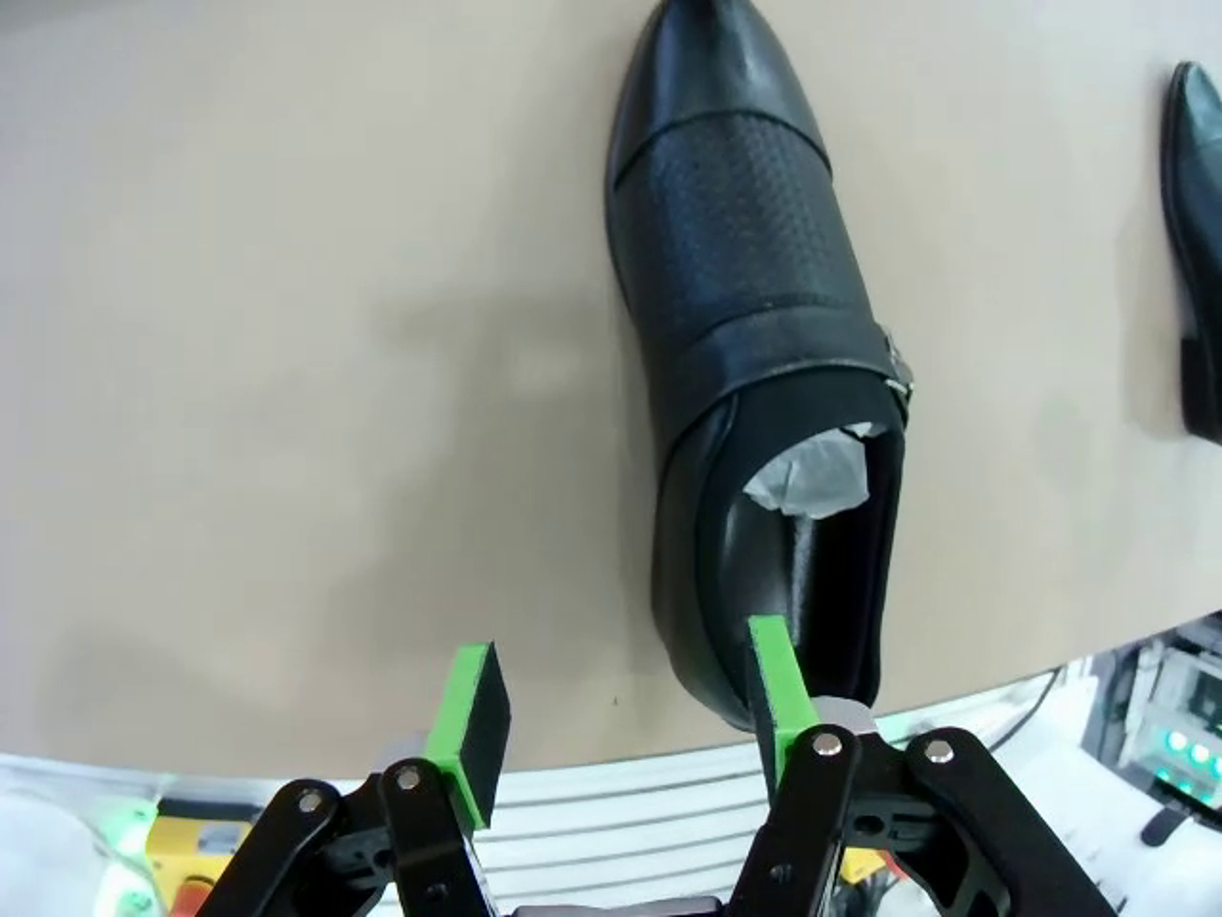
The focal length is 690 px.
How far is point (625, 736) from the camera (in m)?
0.288
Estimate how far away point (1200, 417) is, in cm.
35.2
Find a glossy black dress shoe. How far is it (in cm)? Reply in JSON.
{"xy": [766, 352], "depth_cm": 18.2}
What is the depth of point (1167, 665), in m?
1.683
